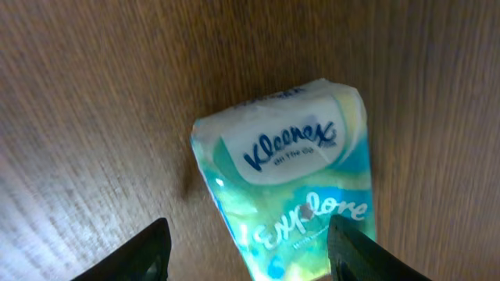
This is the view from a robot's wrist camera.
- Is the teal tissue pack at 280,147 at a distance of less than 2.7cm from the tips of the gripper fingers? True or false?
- false
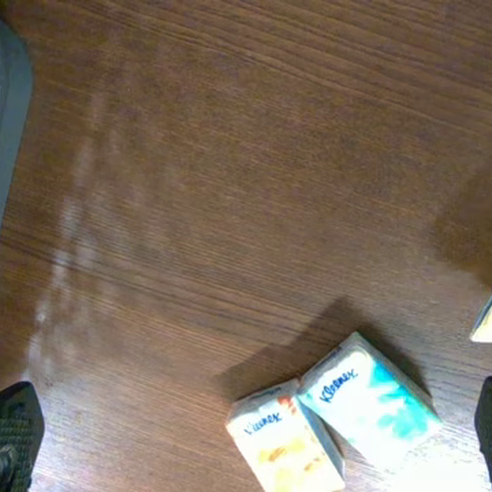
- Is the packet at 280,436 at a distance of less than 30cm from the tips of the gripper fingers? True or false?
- true
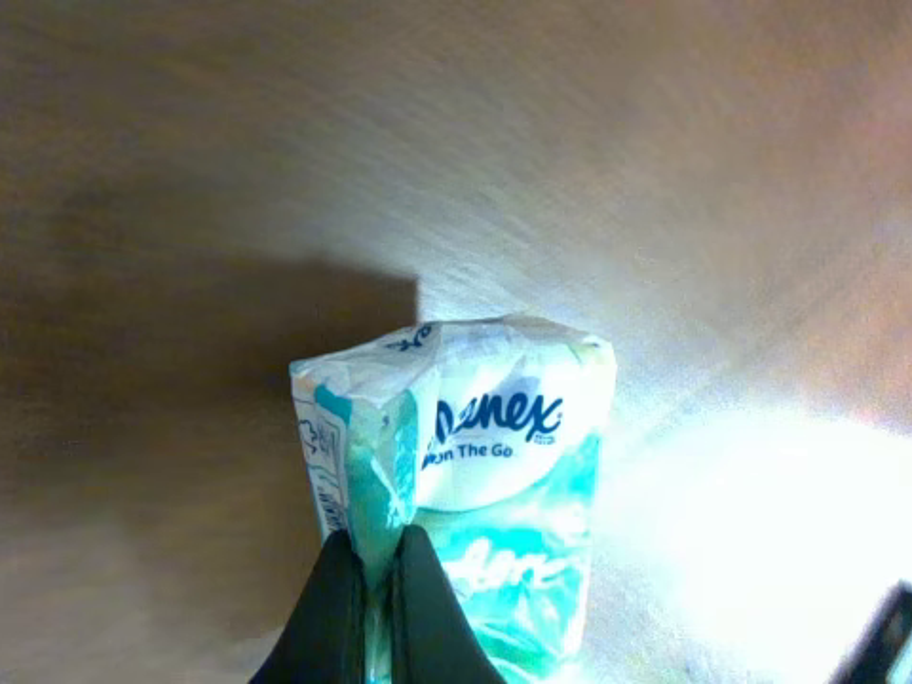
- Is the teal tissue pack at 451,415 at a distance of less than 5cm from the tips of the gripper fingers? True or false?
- true
